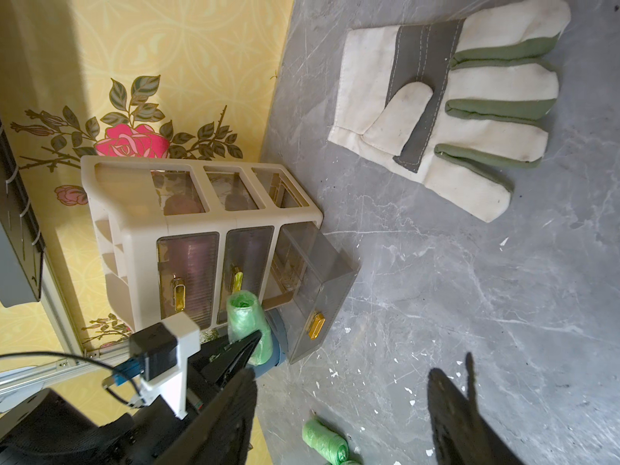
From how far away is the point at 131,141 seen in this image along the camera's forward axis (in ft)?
1.69

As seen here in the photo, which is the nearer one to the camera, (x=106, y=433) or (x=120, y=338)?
(x=106, y=433)

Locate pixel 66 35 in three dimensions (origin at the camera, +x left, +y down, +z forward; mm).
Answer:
(331, -251, 394)

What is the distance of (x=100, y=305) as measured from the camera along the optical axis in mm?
756

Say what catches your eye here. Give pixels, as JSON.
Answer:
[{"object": "drawer", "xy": [325, 278]}]

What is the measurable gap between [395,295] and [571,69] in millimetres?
252

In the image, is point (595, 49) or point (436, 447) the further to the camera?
point (595, 49)

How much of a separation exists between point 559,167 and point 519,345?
5.62 inches

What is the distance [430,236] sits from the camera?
0.897 ft

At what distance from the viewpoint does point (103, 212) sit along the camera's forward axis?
0.36 meters

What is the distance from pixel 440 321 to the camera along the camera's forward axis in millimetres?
274

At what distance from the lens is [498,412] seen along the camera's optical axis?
23.3 cm

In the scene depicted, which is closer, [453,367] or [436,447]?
[436,447]

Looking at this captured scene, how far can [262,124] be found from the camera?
0.60m

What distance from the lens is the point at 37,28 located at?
1.249 ft

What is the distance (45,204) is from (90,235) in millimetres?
99

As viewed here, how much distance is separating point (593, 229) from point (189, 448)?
0.845ft

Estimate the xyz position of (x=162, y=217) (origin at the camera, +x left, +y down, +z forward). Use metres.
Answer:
(0.172, -0.016, 0.329)
